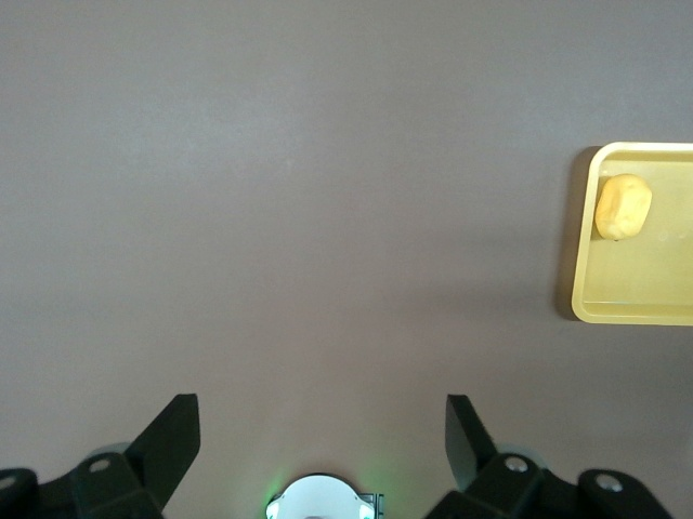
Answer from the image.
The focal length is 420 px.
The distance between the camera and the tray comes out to 62.8 cm.
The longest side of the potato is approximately 9.4 cm.
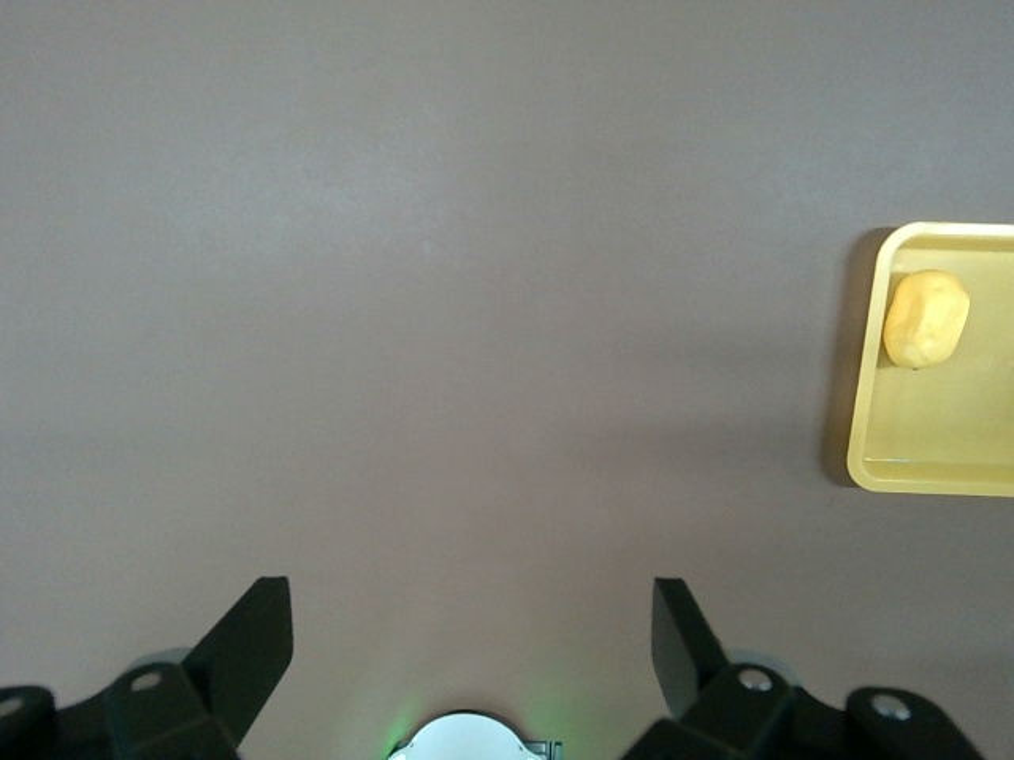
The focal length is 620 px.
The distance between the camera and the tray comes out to 62.2 cm.
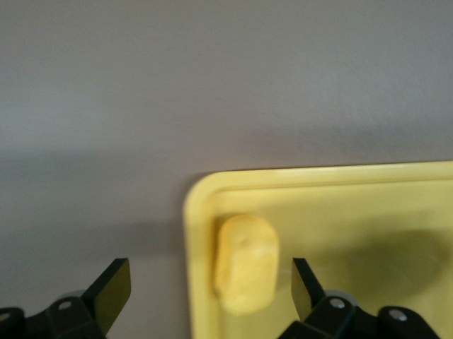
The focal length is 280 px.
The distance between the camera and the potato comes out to 24.7 cm.
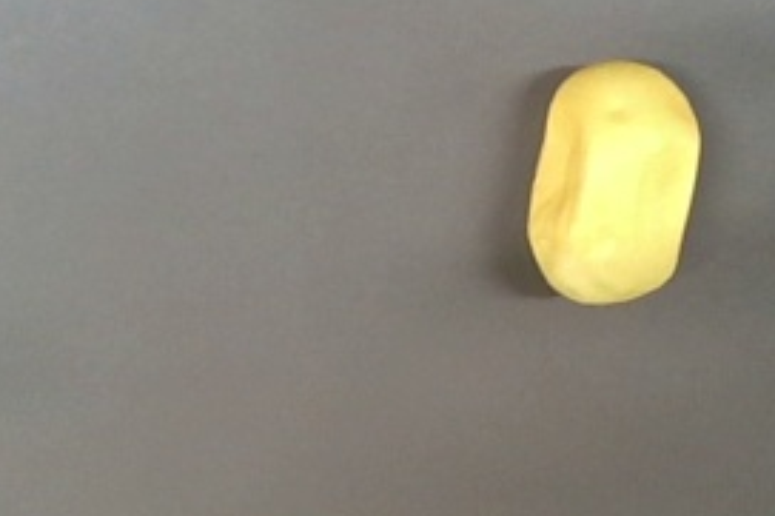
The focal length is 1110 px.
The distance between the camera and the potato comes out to 41.7 cm.
